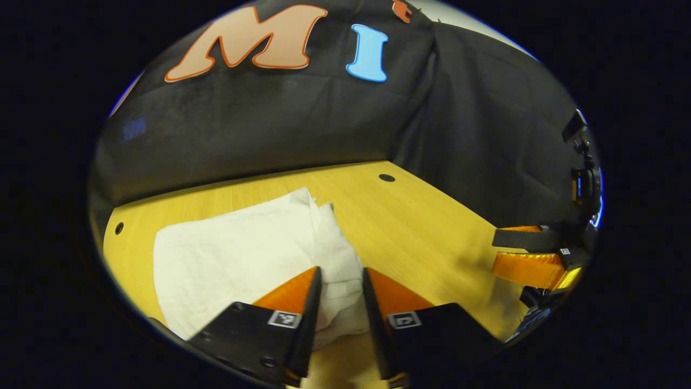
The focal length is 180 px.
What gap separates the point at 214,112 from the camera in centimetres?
25.2

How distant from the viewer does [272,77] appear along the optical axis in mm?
275

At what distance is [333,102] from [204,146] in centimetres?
35.3

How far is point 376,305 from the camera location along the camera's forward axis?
0.080m

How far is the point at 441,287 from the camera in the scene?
9.01 inches

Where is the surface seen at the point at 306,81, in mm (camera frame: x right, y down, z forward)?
(-93, -325, 328)

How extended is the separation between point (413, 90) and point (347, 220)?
664mm

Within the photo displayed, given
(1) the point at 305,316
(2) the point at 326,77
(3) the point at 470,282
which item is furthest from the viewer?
(2) the point at 326,77

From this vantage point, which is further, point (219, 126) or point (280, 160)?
point (280, 160)

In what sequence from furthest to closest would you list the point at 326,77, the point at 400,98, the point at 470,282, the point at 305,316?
the point at 400,98 → the point at 326,77 → the point at 470,282 → the point at 305,316

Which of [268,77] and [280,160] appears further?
[280,160]

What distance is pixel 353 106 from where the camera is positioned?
17.46 inches

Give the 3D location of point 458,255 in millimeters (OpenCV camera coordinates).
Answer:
(247, 144, 298)

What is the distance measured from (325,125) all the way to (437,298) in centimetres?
51.8

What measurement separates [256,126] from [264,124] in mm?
21

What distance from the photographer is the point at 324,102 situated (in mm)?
396

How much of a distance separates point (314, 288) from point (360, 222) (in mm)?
260

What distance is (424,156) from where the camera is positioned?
2.678 feet

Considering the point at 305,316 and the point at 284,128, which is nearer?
the point at 305,316

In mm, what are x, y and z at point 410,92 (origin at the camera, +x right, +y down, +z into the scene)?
(268, -491, 549)

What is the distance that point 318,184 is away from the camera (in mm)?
463

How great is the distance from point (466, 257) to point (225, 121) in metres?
0.635

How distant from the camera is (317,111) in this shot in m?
0.400
